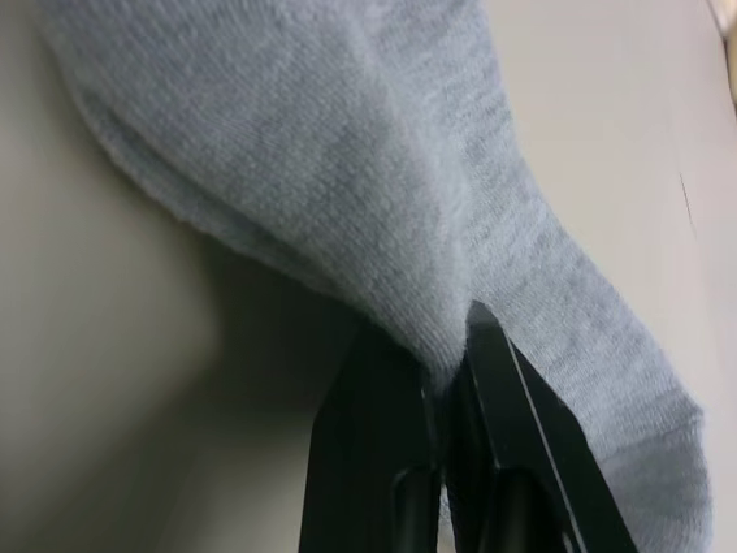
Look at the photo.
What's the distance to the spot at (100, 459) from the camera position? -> 64 millimetres
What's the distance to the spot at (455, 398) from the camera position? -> 66 millimetres
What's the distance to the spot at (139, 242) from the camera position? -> 65 millimetres
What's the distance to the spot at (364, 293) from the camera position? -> 63 millimetres
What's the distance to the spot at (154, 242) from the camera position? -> 65 millimetres
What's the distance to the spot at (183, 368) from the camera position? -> 70 millimetres
